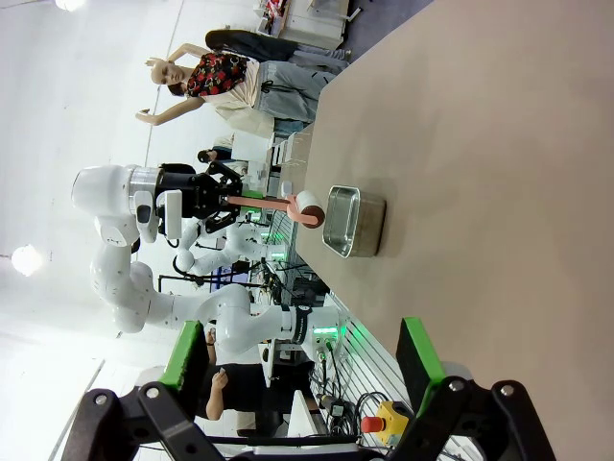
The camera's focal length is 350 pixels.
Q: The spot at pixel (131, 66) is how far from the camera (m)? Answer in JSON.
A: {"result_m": 3.82}
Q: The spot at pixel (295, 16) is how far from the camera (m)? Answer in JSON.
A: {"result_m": 3.75}
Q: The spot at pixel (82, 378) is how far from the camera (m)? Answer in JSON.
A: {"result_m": 2.89}
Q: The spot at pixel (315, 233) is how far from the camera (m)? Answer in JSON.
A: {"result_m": 1.03}
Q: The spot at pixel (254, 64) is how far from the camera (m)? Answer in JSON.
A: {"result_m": 1.74}
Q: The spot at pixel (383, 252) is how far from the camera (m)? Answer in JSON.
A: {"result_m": 0.59}
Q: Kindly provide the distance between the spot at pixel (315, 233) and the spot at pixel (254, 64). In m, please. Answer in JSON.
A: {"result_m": 1.21}
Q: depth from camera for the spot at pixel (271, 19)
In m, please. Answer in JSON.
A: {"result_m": 4.01}
